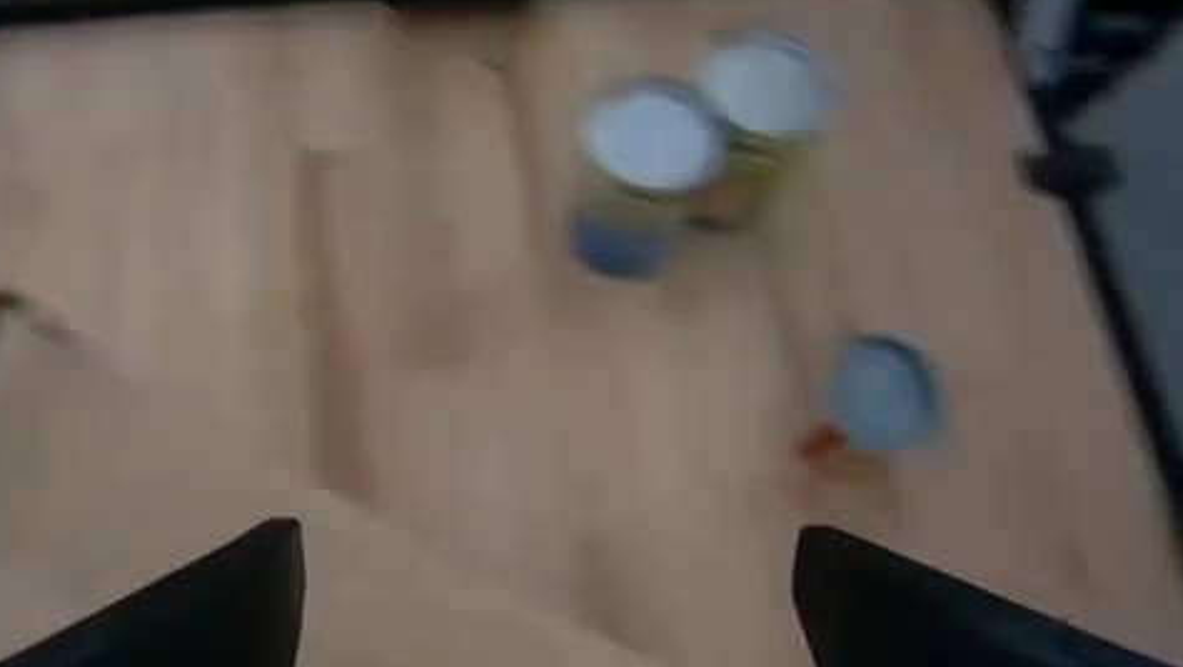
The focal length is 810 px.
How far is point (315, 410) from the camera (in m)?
0.454
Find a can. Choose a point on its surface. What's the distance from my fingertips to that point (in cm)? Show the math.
Where the fingertips would meet: at (569, 568), depth ≈ 11.0 cm
Can: at (652, 146), depth ≈ 41.0 cm
Ahead = object depth − fingertip depth = 41.0 − 11.0 = 30.0 cm
Right of the fingertips ≈ 7.0 cm
Down from the fingertips ≈ -16.2 cm
Straight-line distance = √(ahead² + right² + down²) = √(30.0² + 7.0² + (-16.2)²) = 34.8 cm
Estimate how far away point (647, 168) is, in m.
0.406
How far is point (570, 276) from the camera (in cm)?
48.4
